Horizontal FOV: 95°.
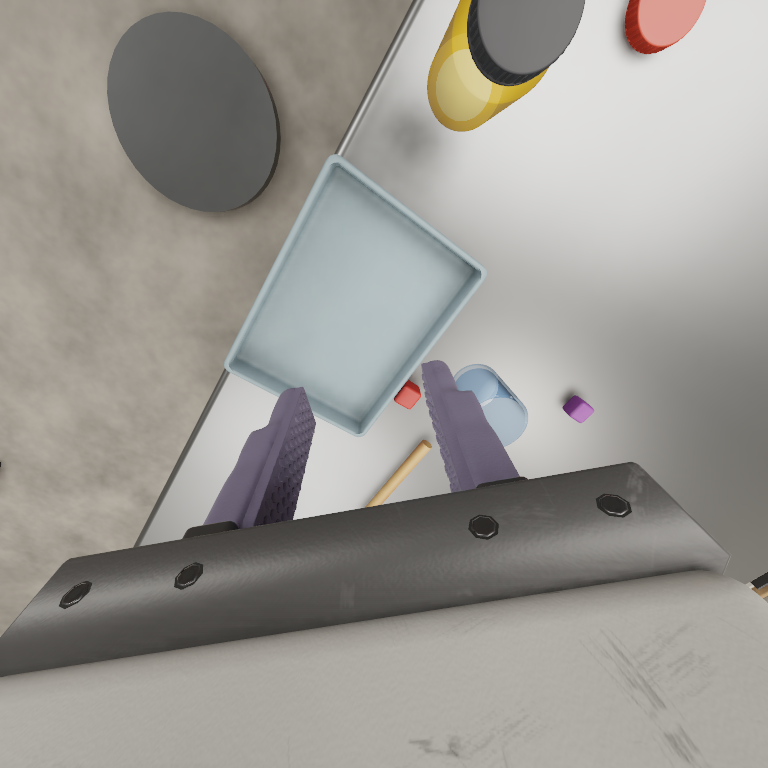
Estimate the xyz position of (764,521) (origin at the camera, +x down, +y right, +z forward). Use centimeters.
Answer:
(22.9, 63.5, 58.1)

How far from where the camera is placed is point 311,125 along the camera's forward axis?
1006 mm

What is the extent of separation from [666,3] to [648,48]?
0.03m

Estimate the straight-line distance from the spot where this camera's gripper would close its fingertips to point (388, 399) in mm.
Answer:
252

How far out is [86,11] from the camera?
881 millimetres

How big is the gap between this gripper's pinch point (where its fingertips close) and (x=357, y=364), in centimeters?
26.3

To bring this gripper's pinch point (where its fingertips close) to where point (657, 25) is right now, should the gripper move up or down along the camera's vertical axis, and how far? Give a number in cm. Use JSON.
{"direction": "up", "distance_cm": 29.0}

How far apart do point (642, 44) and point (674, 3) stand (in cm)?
2.7

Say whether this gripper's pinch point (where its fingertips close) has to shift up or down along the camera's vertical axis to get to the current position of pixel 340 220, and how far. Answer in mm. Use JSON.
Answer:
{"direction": "up", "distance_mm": 165}

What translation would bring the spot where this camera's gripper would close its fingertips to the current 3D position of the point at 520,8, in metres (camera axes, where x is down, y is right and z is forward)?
(-0.196, 0.077, 0.025)

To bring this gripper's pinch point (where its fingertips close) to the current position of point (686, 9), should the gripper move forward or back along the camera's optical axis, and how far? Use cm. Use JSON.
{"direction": "forward", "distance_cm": 12.1}

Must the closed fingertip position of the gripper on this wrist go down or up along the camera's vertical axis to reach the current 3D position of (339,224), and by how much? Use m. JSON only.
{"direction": "up", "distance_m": 0.162}

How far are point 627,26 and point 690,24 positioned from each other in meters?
0.05

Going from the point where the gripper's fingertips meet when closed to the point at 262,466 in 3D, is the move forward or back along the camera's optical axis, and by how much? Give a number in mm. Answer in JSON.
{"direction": "back", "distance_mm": 49}

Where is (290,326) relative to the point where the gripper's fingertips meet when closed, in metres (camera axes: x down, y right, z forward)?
(-0.069, -0.097, 0.236)

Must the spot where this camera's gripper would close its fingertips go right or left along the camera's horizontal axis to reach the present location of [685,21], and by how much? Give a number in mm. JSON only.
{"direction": "right", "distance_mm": 247}

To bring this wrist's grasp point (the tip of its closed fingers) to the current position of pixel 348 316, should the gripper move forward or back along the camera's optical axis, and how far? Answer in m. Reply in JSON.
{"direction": "forward", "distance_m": 0.234}

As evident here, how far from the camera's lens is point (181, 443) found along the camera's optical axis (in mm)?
1495

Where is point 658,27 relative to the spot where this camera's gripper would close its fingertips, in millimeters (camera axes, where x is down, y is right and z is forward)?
(-289, 227, 126)

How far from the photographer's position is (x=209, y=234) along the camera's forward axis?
3.696ft
